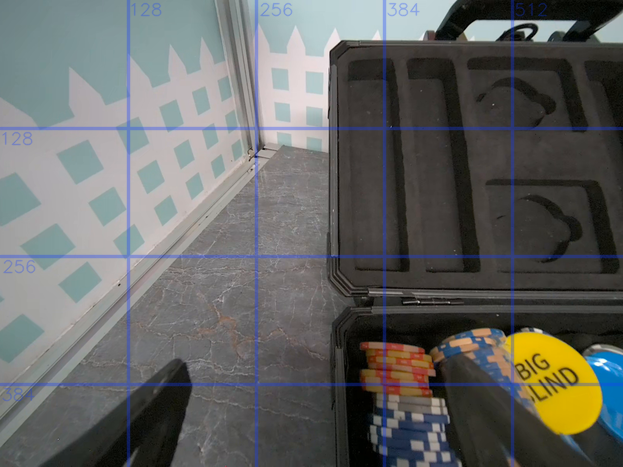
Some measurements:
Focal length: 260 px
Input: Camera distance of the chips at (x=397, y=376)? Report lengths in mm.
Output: Depth: 141 millimetres.
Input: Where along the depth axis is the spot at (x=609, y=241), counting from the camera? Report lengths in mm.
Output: I'd estimate 190 millimetres.
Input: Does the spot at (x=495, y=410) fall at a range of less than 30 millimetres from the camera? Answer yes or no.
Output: No
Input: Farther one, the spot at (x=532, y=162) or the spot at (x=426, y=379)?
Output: The spot at (x=532, y=162), it's more distant.
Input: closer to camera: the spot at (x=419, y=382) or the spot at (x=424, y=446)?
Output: The spot at (x=424, y=446) is nearer the lens.
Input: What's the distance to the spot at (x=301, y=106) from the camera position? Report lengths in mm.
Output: Roughly 426 millimetres from the viewpoint.
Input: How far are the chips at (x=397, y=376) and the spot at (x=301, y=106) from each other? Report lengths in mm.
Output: About 396 millimetres.
